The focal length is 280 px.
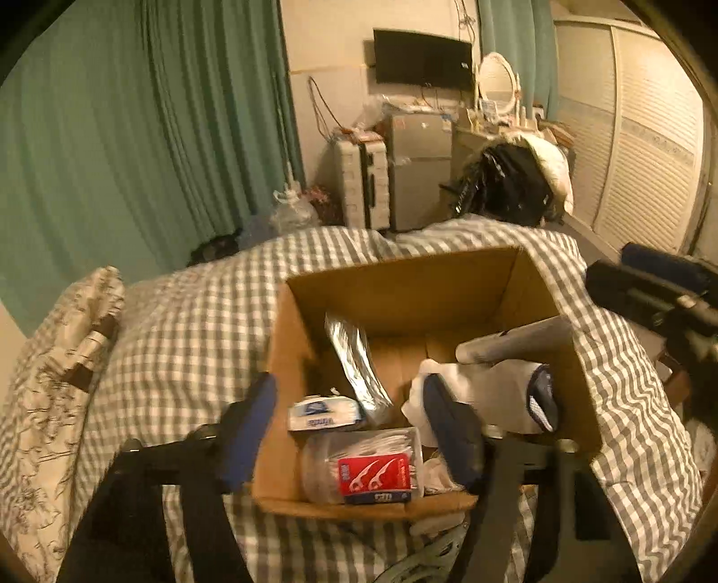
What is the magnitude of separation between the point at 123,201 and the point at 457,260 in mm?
1479

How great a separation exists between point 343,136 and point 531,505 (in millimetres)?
1844

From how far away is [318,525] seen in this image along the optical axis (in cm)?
18.6

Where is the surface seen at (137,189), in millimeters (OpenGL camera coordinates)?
(-1186, 664, -1110)

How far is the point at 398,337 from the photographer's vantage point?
0.979 feet

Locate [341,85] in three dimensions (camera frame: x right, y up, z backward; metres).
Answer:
(-0.044, 1.489, -1.414)

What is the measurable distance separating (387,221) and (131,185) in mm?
1593

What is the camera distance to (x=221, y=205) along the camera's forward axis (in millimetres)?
1873

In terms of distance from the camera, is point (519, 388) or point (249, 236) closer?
point (519, 388)

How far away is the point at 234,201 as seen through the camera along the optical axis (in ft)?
6.150

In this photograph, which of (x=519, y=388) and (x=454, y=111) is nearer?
(x=519, y=388)

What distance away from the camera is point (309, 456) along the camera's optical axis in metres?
0.189

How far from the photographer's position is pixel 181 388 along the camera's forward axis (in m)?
0.235

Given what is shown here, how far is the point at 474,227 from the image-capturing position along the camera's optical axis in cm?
34.0

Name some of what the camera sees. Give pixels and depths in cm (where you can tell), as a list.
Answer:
- small tissue pack [323,413]: 19.1 cm
- silver foil pack [359,363]
- bed [189,323]: 28.0 cm
- open cardboard box [404,287]: 24.5 cm
- red label [373,471]: 16.7 cm
- patterned pillow [59,368]

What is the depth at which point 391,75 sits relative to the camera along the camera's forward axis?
1.356m

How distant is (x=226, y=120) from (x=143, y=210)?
0.873 m

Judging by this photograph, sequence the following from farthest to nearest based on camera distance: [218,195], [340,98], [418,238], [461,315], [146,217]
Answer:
[218,195] → [340,98] → [146,217] → [418,238] → [461,315]
